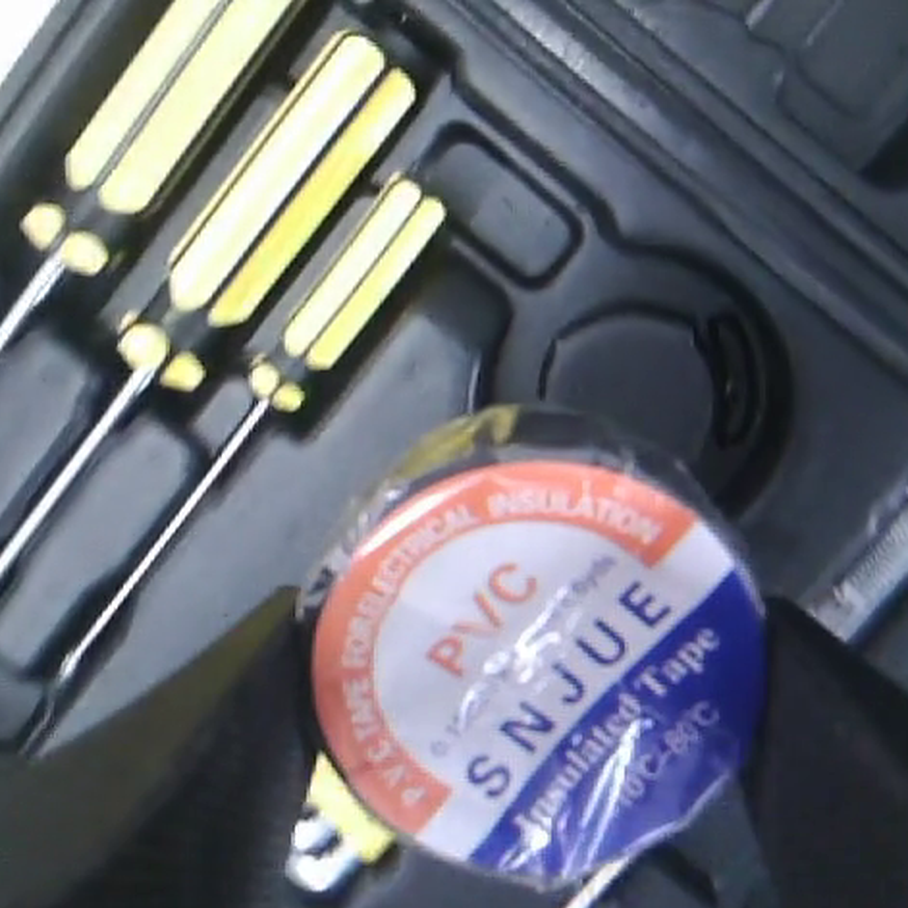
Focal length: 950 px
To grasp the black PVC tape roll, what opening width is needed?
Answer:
about 5.2 cm
